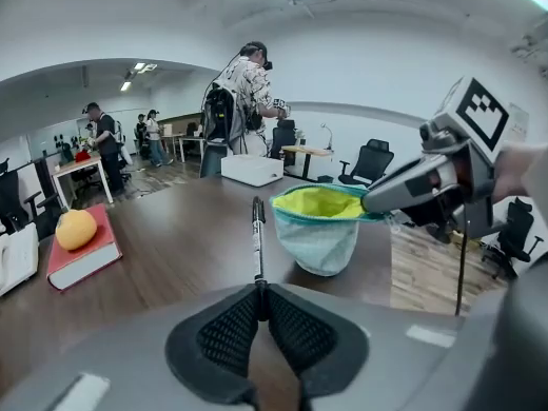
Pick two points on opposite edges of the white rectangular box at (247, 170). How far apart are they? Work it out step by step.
Real size ≈ 30.0 cm
Edges: (221, 170), (282, 170)
Size in the image = 282 − 221 = 61 px
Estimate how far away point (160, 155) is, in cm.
401.1
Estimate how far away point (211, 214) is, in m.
0.462
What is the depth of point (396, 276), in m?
1.108
